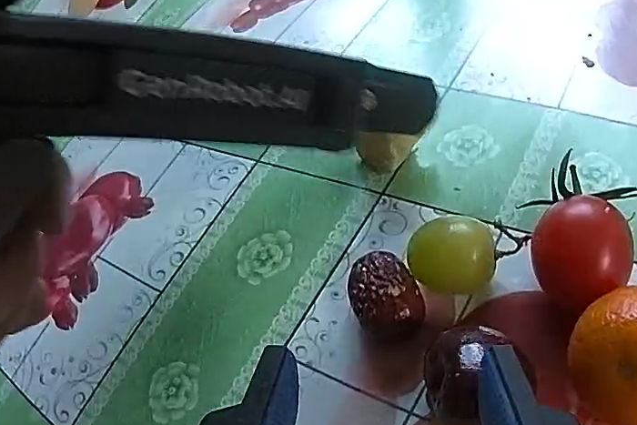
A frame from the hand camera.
To move the green tomato seen at (x=452, y=250) to the centre of the picture, should it be slid left or right?
left
Suppose a gust pushed the red tomato seen at (x=583, y=237) leftward in the camera's view. Would that bring it nearer to the green tomato seen at (x=452, y=250) side to side?
yes
Splitting the image down the middle and listing items per half, on which half's list, left or right, does the red tomato seen at (x=583, y=237) not appear?
left
